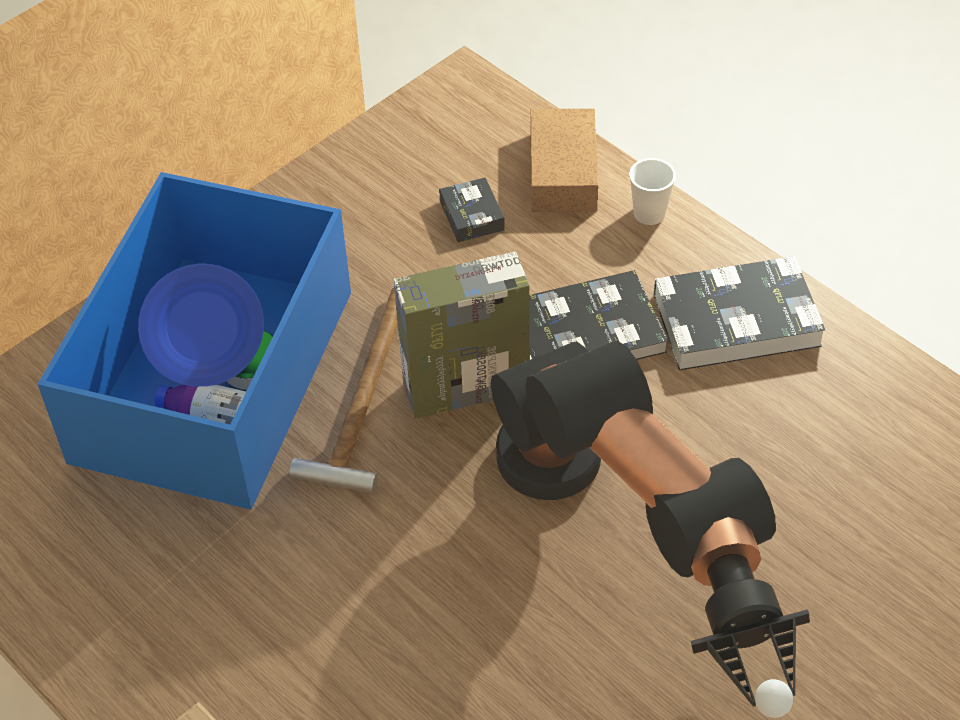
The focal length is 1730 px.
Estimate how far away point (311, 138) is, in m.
3.079
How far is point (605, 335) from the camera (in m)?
2.337
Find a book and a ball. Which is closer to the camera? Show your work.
Book: at (738, 313), depth ≈ 234.2 cm
Ball: at (774, 698), depth ≈ 180.5 cm
Depths: 180.5 < 234.2
Closer: ball
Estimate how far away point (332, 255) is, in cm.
230.4
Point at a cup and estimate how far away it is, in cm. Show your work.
Position in the image: (651, 189)
Edges: (653, 158), (653, 224)
Size in the image = 224 - 158 = 66 px
Real size ≈ 9.4 cm
Depth = focal length × real size / size in the image = 1730 × 9.4 / 66 = 246.4 cm
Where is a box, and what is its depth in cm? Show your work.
Position in the image: (563, 160)
Edges: (531, 160), (596, 160)
Size in the image = 596 - 531 = 65 px
Real size ≈ 9.4 cm
Depth = focal length × real size / size in the image = 1730 × 9.4 / 65 = 250.2 cm
